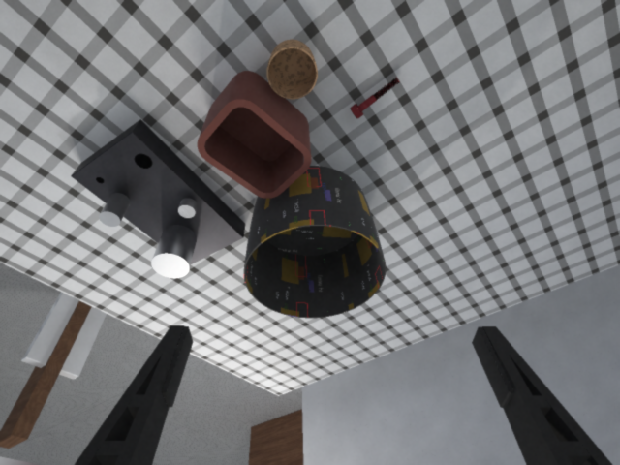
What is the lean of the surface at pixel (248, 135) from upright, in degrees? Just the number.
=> 90
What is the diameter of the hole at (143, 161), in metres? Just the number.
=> 0.015
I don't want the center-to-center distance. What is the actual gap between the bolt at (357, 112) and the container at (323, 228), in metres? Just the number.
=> 0.055
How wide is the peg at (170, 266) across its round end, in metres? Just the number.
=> 0.034
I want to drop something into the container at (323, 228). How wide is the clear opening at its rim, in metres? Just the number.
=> 0.122
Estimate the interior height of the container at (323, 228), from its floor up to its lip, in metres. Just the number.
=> 0.082
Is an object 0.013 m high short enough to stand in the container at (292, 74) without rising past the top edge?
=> yep
